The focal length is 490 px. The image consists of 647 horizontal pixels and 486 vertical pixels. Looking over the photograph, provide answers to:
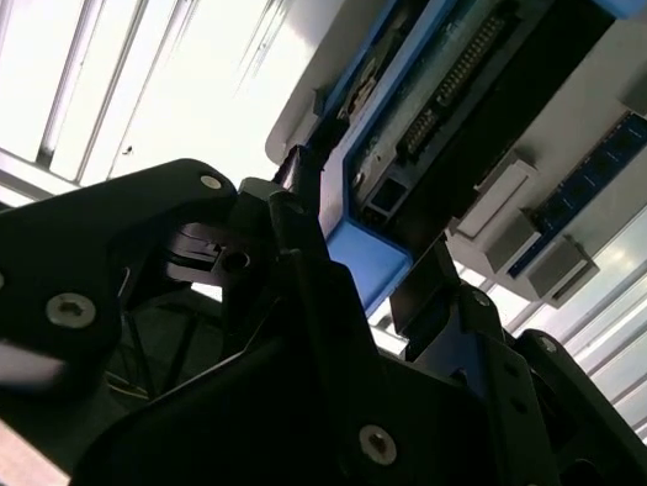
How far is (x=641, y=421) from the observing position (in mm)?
395

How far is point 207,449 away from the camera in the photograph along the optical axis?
6.2 centimetres

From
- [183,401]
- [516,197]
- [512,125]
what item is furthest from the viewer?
[516,197]

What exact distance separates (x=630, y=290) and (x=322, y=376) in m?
0.331

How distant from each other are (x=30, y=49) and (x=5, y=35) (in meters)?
0.013

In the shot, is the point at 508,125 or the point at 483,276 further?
the point at 483,276

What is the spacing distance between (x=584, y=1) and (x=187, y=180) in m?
0.087

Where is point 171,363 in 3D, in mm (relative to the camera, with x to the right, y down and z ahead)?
(-416, 330, 1348)

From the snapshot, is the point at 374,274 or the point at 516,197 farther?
the point at 516,197

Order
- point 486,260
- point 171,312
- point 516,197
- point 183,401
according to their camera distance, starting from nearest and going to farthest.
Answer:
point 183,401 → point 516,197 → point 486,260 → point 171,312

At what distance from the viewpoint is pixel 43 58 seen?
254mm

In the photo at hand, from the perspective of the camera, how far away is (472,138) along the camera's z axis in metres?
0.108

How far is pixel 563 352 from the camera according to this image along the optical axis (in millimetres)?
116

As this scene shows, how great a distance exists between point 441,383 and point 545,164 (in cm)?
21.9

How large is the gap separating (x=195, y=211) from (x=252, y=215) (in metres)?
0.017

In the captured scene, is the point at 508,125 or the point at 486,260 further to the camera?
the point at 486,260

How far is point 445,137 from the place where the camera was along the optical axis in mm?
110

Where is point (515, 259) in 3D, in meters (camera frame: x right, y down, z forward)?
(0.109, 0.009, 0.277)

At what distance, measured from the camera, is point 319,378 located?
0.070 metres

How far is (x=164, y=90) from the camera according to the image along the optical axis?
26.2 centimetres

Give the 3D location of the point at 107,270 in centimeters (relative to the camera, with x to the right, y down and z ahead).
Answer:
(-3.2, 0.4, 7.3)

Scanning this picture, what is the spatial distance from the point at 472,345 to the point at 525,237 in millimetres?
195

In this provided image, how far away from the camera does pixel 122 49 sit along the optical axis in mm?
252
